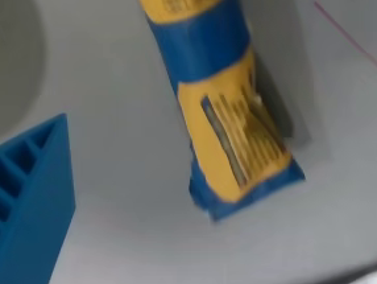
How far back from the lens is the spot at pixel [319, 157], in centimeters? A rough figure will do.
31 centimeters
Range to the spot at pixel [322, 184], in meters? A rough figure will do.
0.31 meters
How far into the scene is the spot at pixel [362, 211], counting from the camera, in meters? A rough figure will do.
0.32 meters
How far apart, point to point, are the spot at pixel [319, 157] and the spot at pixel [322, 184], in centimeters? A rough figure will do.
1 centimeter
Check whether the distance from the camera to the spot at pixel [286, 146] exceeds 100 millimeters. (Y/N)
Y
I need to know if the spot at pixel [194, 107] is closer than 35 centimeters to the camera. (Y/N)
Y
